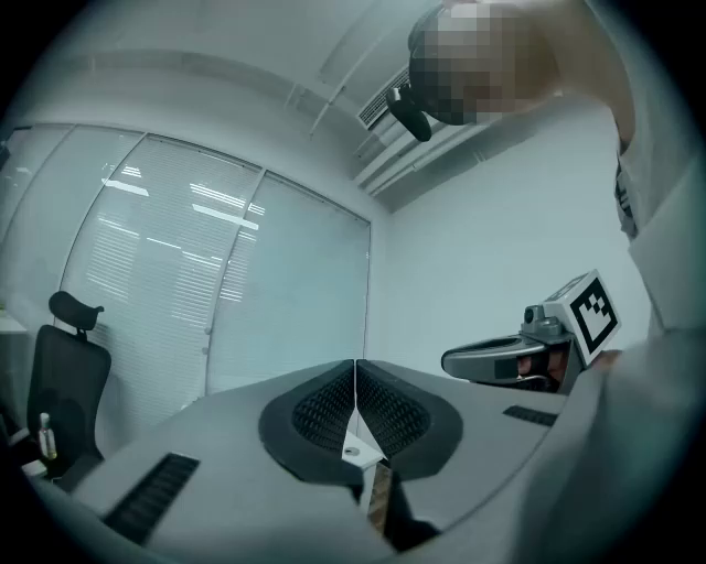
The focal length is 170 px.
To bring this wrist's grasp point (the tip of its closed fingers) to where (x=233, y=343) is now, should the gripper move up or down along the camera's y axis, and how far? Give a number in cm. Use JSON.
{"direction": "down", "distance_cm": 31.5}

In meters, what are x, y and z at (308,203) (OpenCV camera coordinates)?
(-0.390, -0.684, 1.333)

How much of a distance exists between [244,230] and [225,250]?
18.9 cm

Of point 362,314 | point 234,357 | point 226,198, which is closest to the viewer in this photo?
point 234,357

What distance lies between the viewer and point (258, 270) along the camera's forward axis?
1.015m

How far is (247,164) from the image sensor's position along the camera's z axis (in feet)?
3.389

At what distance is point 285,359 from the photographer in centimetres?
100.8

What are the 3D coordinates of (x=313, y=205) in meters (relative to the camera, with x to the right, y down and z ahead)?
(-0.348, -0.675, 1.363)

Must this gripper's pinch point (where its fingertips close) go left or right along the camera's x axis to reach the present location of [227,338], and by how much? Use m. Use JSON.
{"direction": "left", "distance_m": 0.759}

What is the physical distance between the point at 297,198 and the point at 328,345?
3.993 ft

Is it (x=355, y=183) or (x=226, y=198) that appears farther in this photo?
(x=355, y=183)

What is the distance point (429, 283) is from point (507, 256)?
601 millimetres

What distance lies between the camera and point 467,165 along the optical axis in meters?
1.221

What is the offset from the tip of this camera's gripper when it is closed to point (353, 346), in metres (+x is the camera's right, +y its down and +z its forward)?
(-0.008, 0.487, 1.232)

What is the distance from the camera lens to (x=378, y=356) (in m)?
1.421

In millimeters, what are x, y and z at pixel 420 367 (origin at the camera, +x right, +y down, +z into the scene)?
(492, 626, 1095)

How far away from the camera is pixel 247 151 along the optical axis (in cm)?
102.2

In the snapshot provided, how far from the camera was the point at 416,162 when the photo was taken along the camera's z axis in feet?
4.469

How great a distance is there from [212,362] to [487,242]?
6.352 ft

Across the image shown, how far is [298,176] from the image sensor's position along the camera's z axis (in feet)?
4.208

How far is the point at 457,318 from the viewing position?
3.335ft

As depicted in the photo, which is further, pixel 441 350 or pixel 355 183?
pixel 355 183

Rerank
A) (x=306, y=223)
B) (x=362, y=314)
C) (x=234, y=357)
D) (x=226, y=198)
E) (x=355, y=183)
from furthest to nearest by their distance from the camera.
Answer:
(x=355, y=183), (x=362, y=314), (x=306, y=223), (x=226, y=198), (x=234, y=357)

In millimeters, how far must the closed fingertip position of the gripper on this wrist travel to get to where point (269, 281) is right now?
1101

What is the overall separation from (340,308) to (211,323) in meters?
0.908

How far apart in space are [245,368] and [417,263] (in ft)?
4.978

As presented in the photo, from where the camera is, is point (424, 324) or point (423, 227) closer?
point (424, 324)
